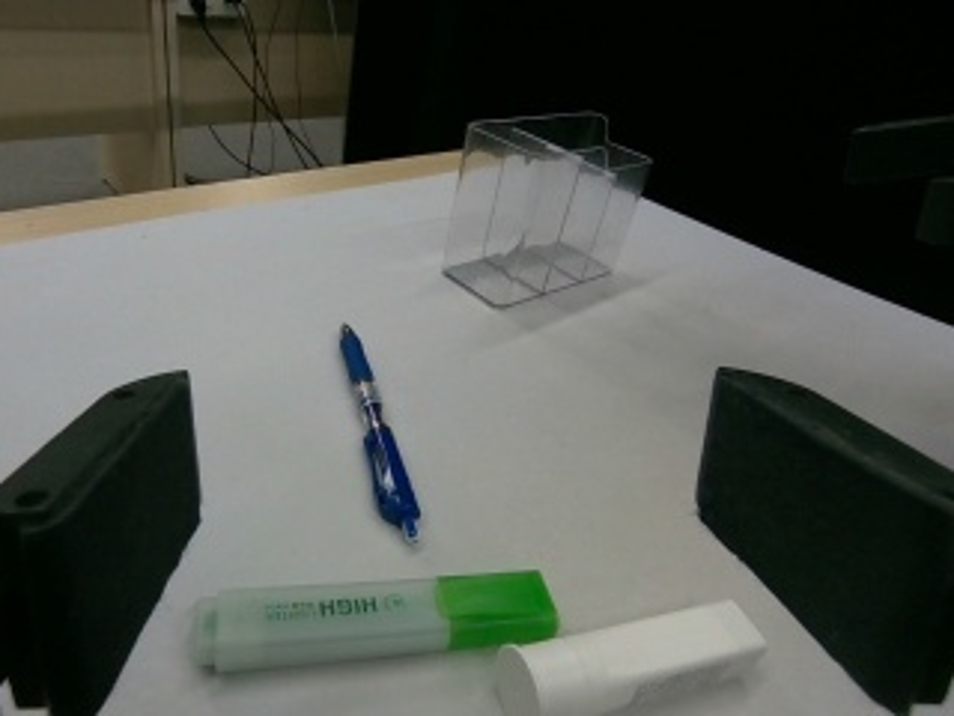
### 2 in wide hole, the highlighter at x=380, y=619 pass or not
yes

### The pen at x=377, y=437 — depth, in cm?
28.9 cm

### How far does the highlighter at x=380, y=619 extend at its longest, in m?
0.119 m

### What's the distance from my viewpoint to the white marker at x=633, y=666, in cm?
19.8 cm

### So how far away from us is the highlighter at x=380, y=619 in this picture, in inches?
8.2 in

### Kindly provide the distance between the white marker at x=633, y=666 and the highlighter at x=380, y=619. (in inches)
3.1 in

